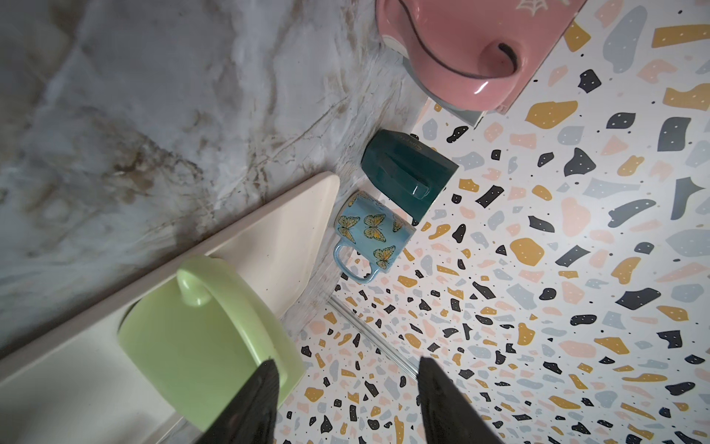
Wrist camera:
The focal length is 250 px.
The depth gap between the spot at pixel [56, 46] and the farther spot at pixel [417, 18] is 8.3 centimetres.
The range from the camera to the spot at pixel [476, 201] is 53.3 centimetres.
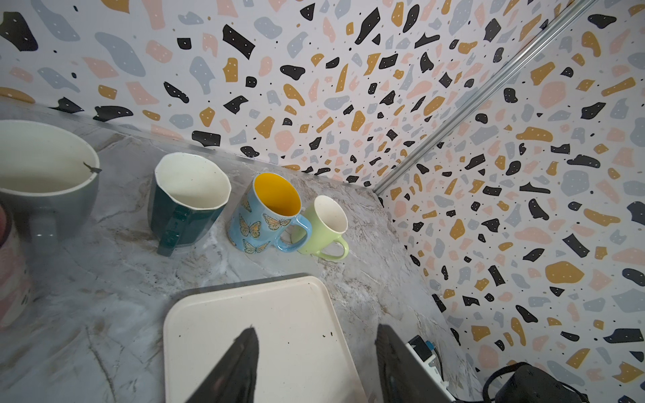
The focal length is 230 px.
The range from the camera to the spot at pixel [89, 40] is 30.7 centimetres.
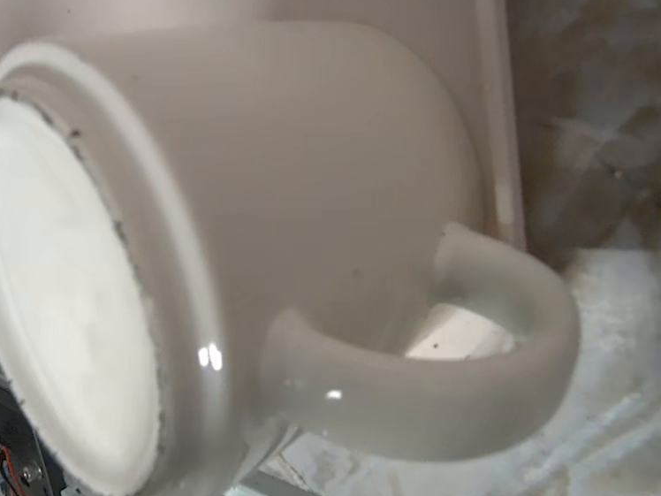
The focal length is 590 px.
The range from the camera to the spot at pixel [637, 249] is 12.0 centimetres.
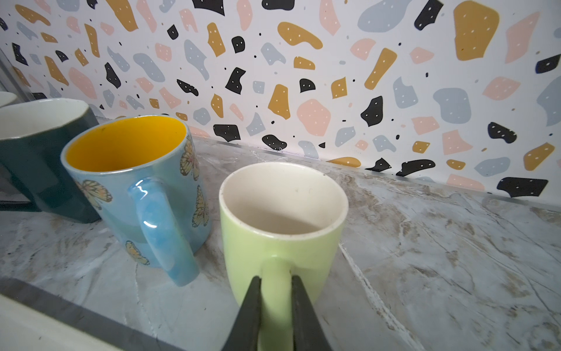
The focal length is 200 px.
The range from the camera to the spot at pixel [238, 131] is 39.4 centimetres.
